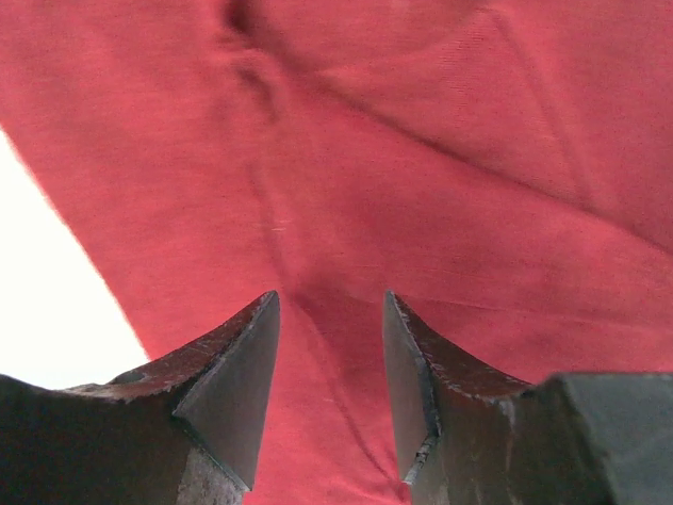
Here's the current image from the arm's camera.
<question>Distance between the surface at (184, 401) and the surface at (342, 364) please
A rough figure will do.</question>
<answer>0.13 metres</answer>
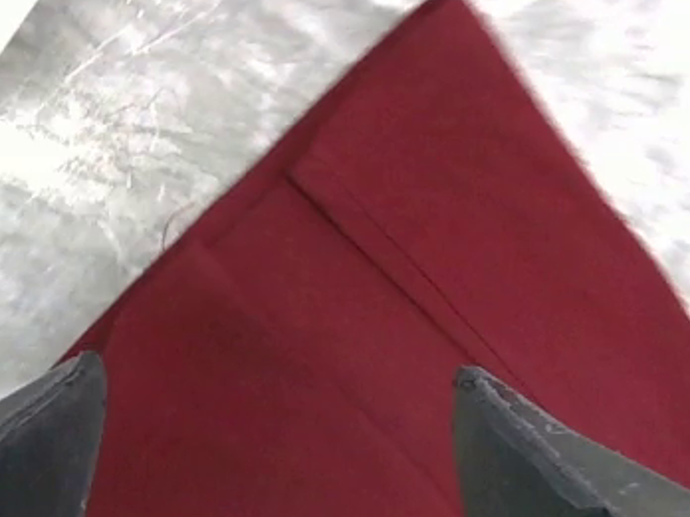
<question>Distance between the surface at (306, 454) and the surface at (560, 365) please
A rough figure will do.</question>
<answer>0.13 metres</answer>
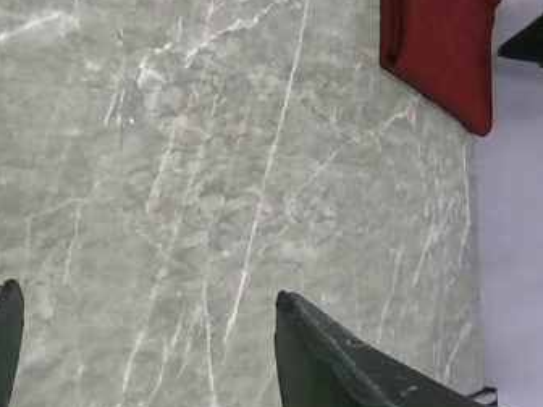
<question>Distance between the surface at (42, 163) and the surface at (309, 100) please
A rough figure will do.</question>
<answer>0.28 metres</answer>
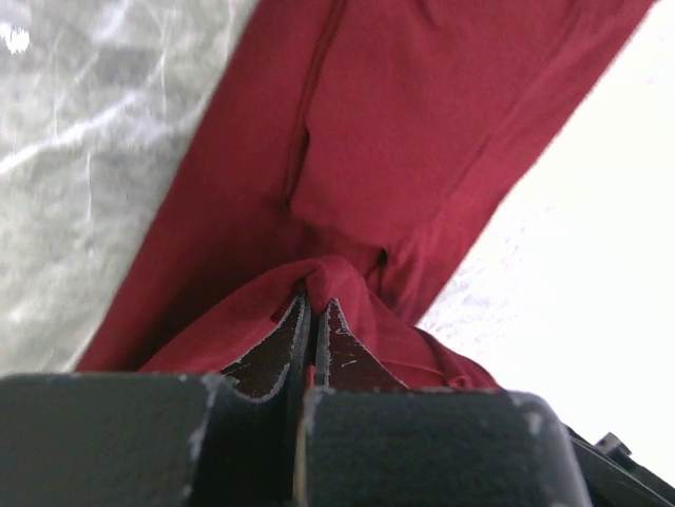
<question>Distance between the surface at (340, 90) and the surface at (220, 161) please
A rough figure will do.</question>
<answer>0.06 metres</answer>
